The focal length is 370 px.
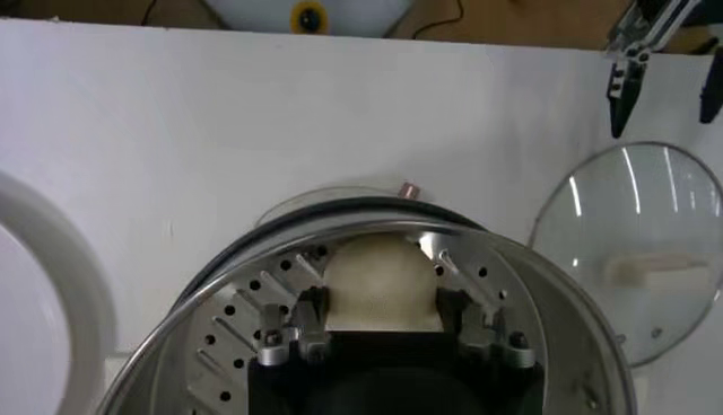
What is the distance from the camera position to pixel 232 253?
18.3 cm

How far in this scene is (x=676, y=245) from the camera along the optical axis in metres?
0.46

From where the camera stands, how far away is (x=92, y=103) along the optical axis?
0.33m

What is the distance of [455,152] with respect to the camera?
0.40 metres

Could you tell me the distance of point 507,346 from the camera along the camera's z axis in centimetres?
14.9

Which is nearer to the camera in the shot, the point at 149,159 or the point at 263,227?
the point at 263,227

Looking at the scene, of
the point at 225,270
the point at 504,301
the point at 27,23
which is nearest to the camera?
the point at 225,270

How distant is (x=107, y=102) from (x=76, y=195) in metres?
0.09

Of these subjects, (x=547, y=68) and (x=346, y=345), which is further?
(x=547, y=68)

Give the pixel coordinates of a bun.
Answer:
[379, 282]

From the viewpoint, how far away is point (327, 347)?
0.15 meters

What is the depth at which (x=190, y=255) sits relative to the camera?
0.36m

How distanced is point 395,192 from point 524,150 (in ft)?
0.51

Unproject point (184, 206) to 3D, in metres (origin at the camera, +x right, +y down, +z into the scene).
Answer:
(-0.176, -0.002, 0.358)

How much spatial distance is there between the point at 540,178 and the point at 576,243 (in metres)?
0.09

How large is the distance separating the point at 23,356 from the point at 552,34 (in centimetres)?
127.0

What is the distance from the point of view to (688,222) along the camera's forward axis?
456 mm

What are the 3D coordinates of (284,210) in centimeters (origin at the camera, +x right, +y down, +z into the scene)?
(-8.2, 0.1, 37.3)
